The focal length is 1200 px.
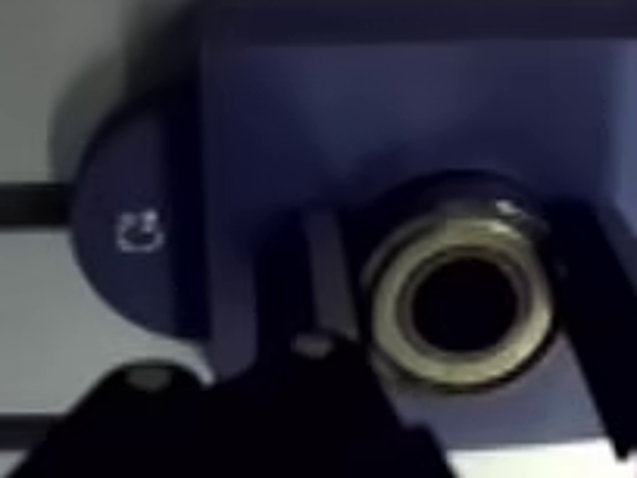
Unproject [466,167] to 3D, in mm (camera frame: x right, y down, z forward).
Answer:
(22, -11, 177)

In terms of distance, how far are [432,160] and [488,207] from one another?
0.43 inches

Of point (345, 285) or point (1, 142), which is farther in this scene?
point (1, 142)

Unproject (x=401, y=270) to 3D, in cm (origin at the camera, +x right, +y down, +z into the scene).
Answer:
(1.2, 0.5, 17.6)

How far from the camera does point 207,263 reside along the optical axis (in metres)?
0.18

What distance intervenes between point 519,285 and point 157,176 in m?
0.06

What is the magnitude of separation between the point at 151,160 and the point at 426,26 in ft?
0.16

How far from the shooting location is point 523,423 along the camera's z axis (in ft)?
0.66

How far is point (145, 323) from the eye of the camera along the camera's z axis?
0.20 metres

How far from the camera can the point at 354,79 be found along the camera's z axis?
0.17m

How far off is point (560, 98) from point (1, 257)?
0.328 feet

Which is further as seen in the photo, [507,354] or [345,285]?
[507,354]

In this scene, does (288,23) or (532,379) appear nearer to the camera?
(288,23)

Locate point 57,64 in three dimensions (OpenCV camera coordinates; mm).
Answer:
(-42, -28, 189)

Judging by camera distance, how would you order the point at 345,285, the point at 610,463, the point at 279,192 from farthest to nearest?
the point at 610,463, the point at 279,192, the point at 345,285

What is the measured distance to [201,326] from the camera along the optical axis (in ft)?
0.67

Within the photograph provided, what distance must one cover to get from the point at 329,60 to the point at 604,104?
0.137ft

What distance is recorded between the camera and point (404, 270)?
176mm

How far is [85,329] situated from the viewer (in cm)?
21.5

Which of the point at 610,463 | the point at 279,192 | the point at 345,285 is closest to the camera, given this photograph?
the point at 345,285

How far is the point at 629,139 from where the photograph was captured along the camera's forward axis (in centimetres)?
17.7

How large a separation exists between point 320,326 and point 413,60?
0.139 feet

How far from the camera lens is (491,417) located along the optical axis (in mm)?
198
